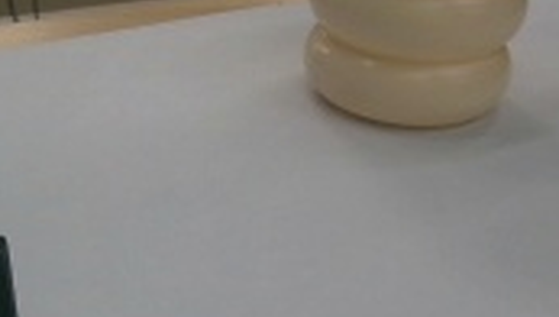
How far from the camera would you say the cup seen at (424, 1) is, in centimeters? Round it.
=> 31 cm
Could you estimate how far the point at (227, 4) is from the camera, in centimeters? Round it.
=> 54 cm
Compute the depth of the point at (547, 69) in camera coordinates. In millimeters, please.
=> 417 mm
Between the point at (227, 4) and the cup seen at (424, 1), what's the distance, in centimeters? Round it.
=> 25 cm
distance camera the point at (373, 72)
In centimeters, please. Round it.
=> 32 cm
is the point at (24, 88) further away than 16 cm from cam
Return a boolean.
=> true
